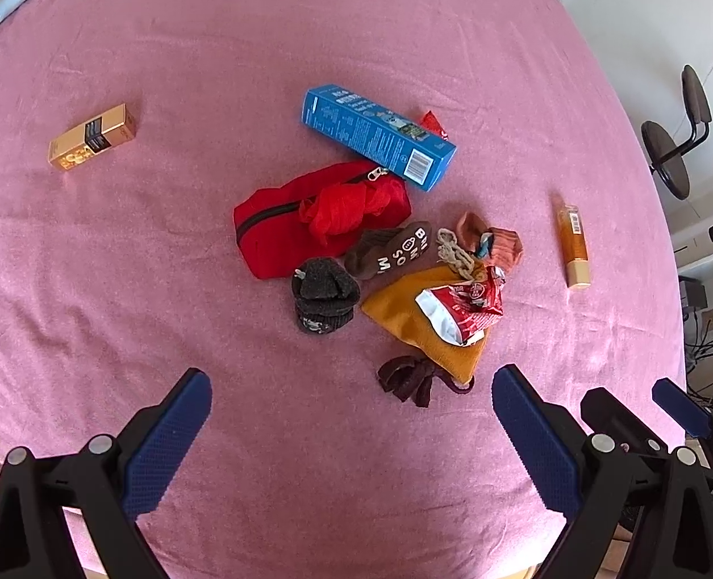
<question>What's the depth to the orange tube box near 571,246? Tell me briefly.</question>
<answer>In camera coordinates, the orange tube box near 571,246 has a depth of 41.7 cm.</answer>
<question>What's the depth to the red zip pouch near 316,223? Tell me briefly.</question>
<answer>In camera coordinates, the red zip pouch near 316,223 has a depth of 31.6 cm.</answer>
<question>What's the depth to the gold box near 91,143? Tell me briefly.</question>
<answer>In camera coordinates, the gold box near 91,143 has a depth of 31.1 cm.</answer>
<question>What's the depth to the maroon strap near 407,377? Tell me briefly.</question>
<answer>In camera coordinates, the maroon strap near 407,377 has a depth of 32.4 cm.</answer>
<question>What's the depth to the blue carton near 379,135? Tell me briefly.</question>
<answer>In camera coordinates, the blue carton near 379,135 has a depth of 33.7 cm.</answer>
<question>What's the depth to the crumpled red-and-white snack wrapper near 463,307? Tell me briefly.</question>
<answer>In camera coordinates, the crumpled red-and-white snack wrapper near 463,307 has a depth of 29.8 cm.</answer>
